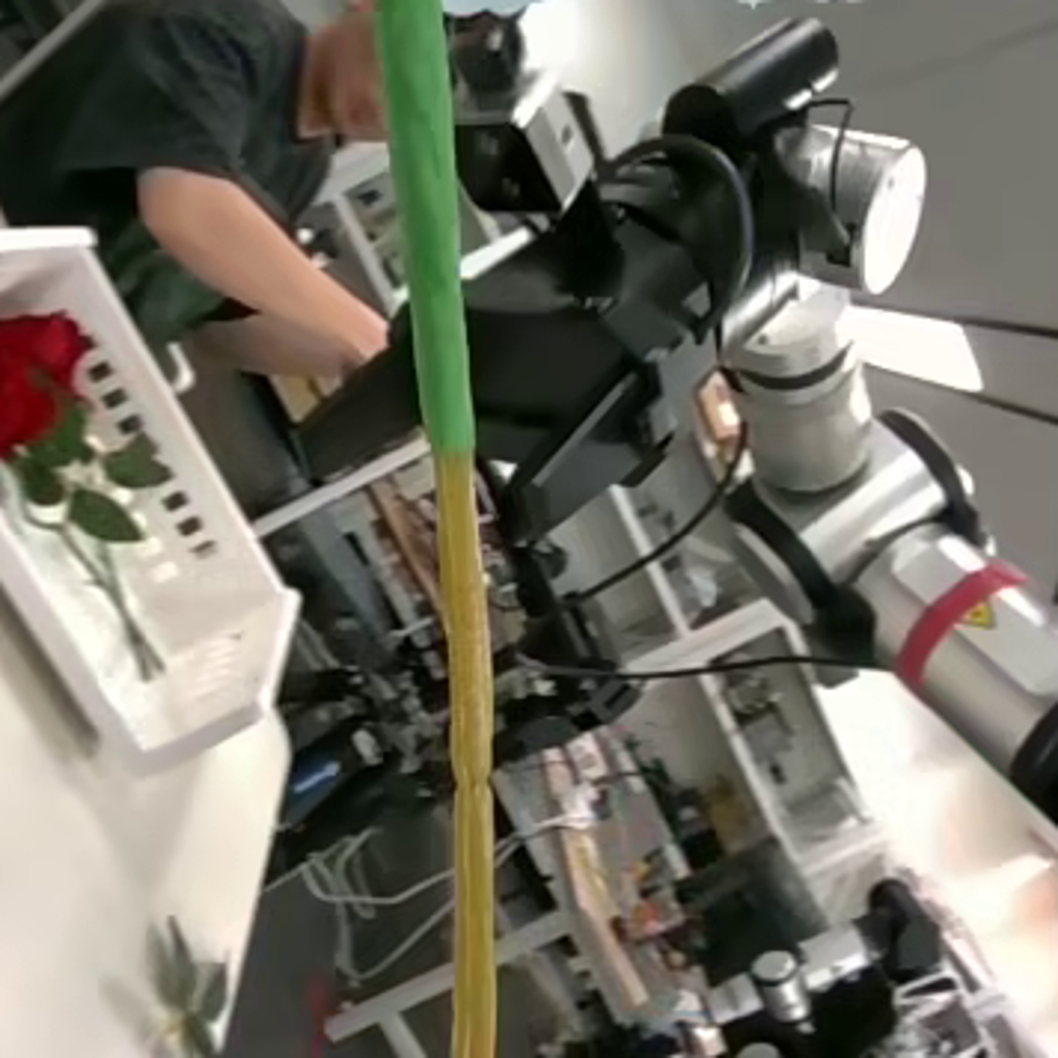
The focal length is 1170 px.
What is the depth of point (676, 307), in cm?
40.4
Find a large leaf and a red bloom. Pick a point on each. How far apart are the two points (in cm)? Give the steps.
Large leaf: at (90, 512), depth ≈ 85.1 cm
Red bloom: at (10, 387), depth ≈ 76.1 cm
Offset across the image ≈ 8.4 cm
Depth offset = 85.1 − 76.1 = 9.0 cm
Straight-line distance = √(offset across the image² + depth offset²) = √(8.4² + 9.0²) = 12.3 cm
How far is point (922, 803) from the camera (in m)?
5.287
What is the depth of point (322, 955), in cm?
301.9
